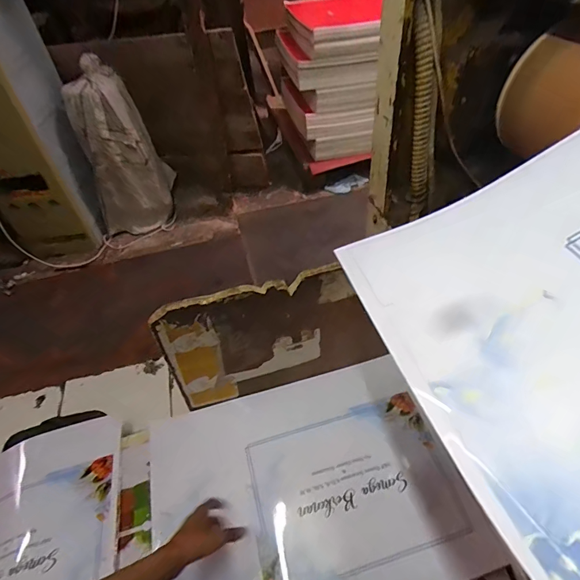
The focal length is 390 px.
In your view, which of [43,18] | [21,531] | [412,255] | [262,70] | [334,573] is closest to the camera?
[412,255]

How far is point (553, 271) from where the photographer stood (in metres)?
0.37

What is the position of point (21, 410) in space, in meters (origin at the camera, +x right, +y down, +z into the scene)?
(-0.737, 0.331, 1.065)

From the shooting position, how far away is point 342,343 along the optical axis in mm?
862

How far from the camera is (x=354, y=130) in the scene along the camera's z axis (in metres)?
1.61

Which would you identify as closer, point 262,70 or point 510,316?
point 510,316

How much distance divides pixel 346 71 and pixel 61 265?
1.29 metres

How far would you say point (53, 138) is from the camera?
1581mm

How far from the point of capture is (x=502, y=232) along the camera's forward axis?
1.341 feet

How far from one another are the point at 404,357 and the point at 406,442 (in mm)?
545

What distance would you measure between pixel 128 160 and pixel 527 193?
127.3 centimetres

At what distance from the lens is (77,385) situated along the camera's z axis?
1.09 m

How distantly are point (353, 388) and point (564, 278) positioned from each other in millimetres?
602

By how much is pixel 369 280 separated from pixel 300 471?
0.53 meters

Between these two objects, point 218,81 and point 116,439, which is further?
point 218,81

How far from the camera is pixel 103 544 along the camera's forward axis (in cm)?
71.8

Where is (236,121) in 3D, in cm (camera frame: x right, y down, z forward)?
(-21.2, -66.5, 152.7)

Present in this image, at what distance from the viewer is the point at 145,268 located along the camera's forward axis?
146.1 centimetres

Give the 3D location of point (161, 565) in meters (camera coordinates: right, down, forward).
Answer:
(-0.160, 0.344, 0.484)

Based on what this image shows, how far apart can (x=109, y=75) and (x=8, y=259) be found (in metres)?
0.77

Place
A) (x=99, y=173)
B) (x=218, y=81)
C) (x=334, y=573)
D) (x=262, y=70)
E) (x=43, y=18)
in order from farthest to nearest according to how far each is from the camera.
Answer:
(x=262, y=70) → (x=43, y=18) → (x=218, y=81) → (x=99, y=173) → (x=334, y=573)

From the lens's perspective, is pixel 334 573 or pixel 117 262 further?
pixel 117 262

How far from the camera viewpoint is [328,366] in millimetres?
913
